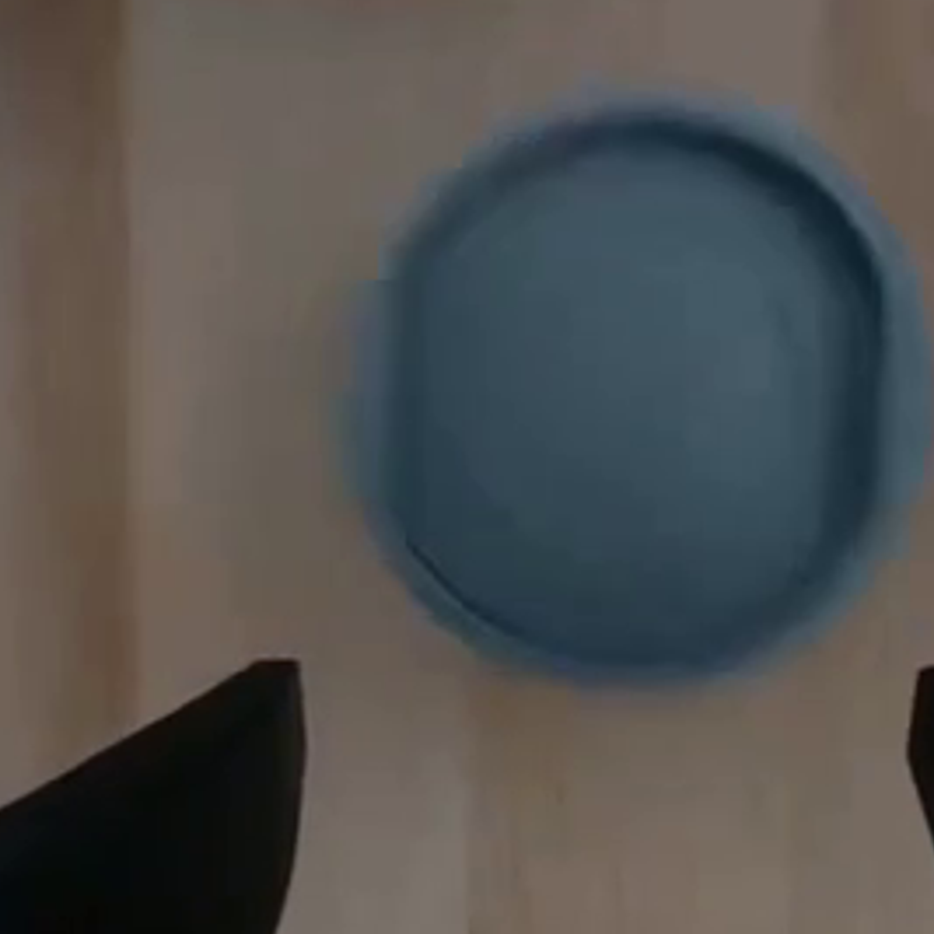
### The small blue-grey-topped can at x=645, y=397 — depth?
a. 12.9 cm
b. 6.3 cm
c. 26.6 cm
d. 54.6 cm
a

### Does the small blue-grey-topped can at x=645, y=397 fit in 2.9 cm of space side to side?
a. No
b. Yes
a

